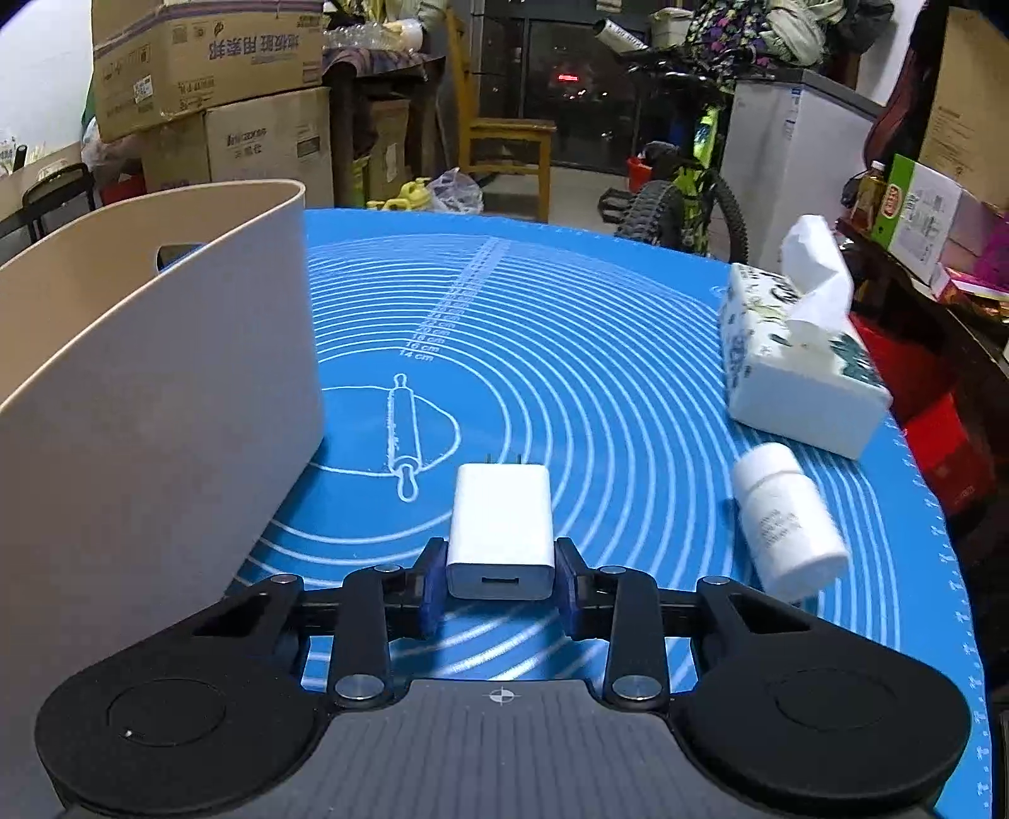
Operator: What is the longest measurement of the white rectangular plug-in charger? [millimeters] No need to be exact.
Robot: Probably 43 mm.
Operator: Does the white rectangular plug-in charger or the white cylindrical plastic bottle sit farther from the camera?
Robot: The white cylindrical plastic bottle is deeper.
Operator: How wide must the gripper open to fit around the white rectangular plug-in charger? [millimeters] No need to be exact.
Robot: It measures about 29 mm.
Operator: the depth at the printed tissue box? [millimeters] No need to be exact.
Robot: Around 207 mm.
